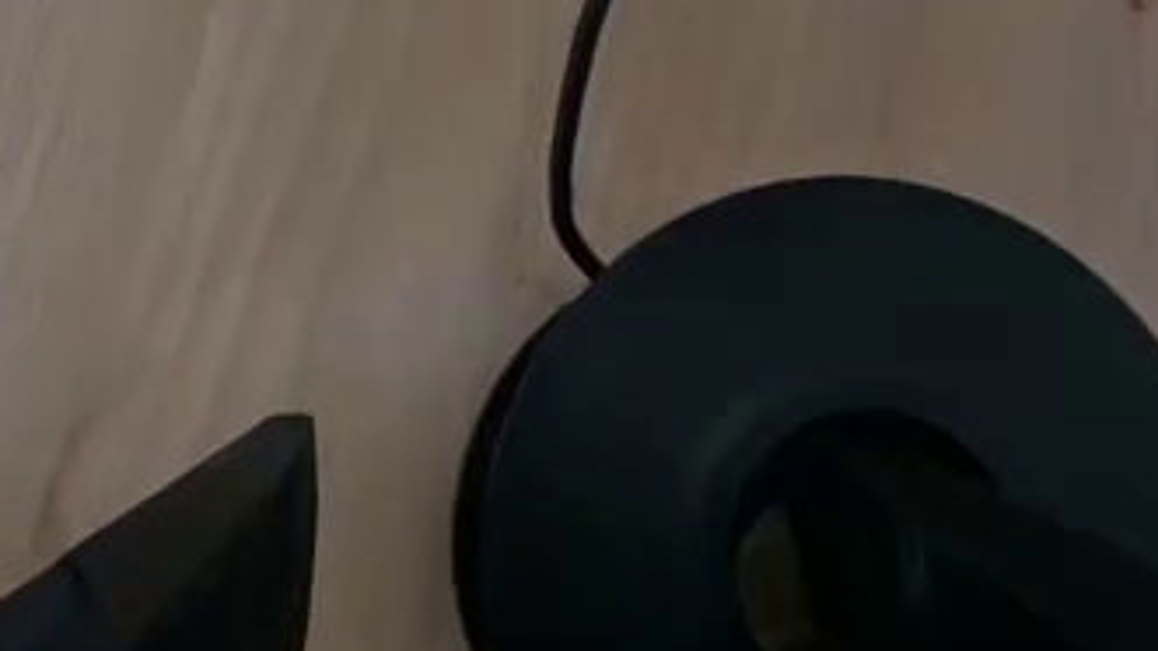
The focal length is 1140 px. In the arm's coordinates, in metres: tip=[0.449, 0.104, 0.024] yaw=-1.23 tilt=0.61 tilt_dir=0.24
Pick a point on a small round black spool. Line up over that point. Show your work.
Small round black spool: pixel (823, 299)
Spot straight below the gripper: (561, 468)
Offset right in the picture: about 0.023 m
Offset up in the picture: about 0.014 m
Picture right, in the arm's axes = (cos(yaw), sin(yaw)) = (cos(-1.23), sin(-1.23)) = (0.334, -0.942)
Picture up, in the arm's axes = (-sin(yaw), cos(yaw)) = (0.942, 0.334)
Move = offset right * picture right + offset up * picture up = 0.023 * (0.334, -0.942) + 0.014 * (0.942, 0.334) = (0.021, -0.017) m
New position = tip + move = (0.449, 0.104) + (0.021, -0.017) = (0.470, 0.087) m
Length of the move = sqrt(0.021^2 + (-0.017)^2) = 0.027 m
Lined up already (within 0.02 m)? 0.027 >= 0.02, so no
